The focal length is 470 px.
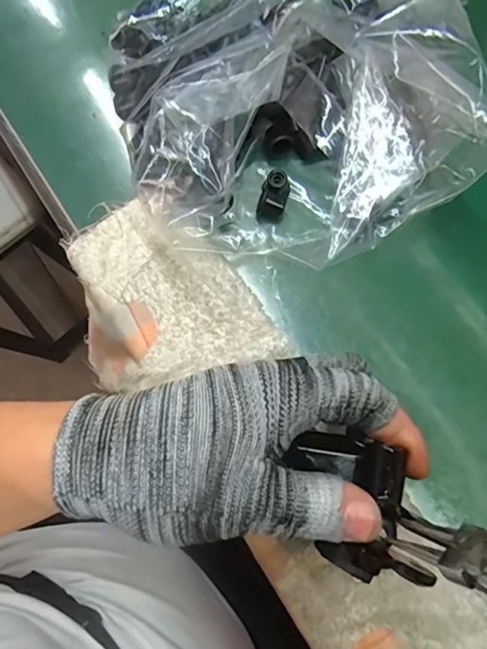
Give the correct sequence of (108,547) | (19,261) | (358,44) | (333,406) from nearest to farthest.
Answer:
1. (333,406)
2. (358,44)
3. (108,547)
4. (19,261)

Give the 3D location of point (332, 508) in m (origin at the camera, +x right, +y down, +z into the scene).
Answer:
(0.035, 0.072, 0.183)

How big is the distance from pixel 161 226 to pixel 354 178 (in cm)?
12.7

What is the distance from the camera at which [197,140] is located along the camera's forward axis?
27.8 cm

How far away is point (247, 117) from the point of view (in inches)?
11.32

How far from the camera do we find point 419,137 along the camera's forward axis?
0.284 m

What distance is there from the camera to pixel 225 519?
17.4cm

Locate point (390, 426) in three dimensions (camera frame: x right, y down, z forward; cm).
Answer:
(6.3, 4.4, 20.2)

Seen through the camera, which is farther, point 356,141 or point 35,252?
point 35,252

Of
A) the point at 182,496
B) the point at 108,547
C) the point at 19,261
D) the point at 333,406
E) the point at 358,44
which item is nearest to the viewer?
the point at 182,496

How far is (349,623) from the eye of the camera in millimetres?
260

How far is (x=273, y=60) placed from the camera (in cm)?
26.3

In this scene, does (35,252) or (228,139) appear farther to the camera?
(35,252)

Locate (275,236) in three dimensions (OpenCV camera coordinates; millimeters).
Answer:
(22, -59, 315)

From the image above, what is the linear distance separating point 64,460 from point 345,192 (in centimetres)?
21.7

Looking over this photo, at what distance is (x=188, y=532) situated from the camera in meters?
0.176

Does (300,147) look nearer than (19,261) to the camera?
Yes

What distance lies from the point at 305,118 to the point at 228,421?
217 millimetres

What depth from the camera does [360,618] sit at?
0.261 m

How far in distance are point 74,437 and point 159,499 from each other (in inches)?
1.65

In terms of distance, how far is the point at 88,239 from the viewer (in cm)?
31.1

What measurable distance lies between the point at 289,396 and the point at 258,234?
0.153 meters

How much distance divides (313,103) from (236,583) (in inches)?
17.02
